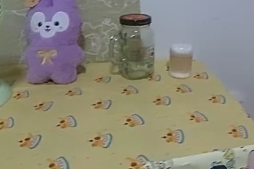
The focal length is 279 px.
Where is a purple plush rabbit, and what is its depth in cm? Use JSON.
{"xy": [51, 39], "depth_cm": 61.0}
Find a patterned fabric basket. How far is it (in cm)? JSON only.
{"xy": [189, 164], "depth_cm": 24.3}
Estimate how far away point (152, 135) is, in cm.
44.6
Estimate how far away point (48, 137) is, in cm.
45.8
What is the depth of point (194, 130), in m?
0.447
